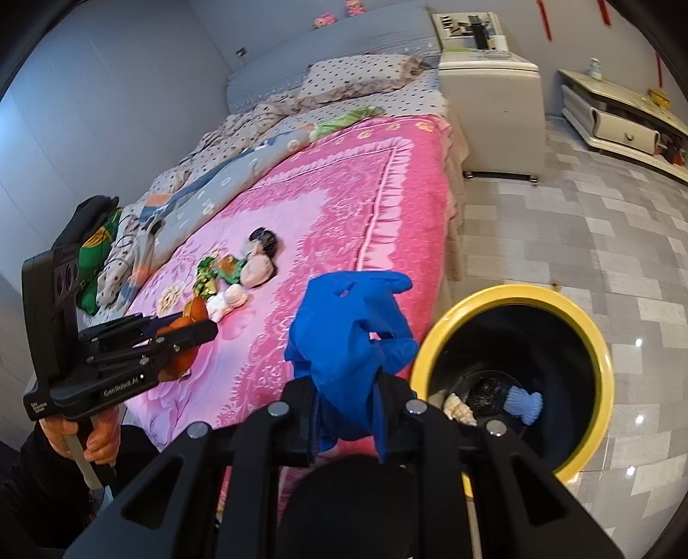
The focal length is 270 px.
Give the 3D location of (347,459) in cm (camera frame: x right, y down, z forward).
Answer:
(0.4, 17.0, 23.2)

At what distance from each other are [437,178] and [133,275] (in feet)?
3.09

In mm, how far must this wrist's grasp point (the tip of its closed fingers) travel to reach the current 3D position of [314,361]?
37

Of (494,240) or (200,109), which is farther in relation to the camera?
(200,109)

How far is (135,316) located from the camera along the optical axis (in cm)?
19.0

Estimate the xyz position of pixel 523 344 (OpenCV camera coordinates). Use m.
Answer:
(0.288, 0.082, 0.347)

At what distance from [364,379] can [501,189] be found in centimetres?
130.4

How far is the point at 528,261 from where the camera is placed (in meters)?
0.79

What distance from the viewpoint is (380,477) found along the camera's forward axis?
205 mm

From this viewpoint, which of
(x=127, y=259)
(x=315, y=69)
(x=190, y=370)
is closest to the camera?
(x=190, y=370)

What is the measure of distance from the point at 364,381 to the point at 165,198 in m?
1.50

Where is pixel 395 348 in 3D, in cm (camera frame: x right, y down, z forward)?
(2.2, 2.4, 11.0)

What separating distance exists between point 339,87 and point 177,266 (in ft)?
4.61

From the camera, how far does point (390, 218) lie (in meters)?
0.41

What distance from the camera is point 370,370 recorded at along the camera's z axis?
0.315 ft

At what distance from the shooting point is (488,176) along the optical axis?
3.612ft

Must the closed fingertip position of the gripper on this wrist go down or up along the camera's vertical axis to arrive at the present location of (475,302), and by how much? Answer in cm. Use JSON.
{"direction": "up", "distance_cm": 2.5}

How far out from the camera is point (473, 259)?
884 millimetres

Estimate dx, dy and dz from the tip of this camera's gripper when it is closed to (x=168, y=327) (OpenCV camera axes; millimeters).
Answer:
(-143, -9, 50)

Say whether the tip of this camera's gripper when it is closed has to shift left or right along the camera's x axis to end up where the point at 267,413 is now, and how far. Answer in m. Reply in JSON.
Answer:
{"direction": "left", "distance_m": 0.026}

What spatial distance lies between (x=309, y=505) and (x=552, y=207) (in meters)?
1.31

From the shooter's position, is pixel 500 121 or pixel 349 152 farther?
pixel 500 121

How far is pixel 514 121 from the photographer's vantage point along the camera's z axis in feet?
2.55

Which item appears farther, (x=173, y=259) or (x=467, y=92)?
(x=467, y=92)

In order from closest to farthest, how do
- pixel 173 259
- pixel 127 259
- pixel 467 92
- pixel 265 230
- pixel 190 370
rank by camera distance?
1. pixel 190 370
2. pixel 265 230
3. pixel 173 259
4. pixel 467 92
5. pixel 127 259

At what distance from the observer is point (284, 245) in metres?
0.48

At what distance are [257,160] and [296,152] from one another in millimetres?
138
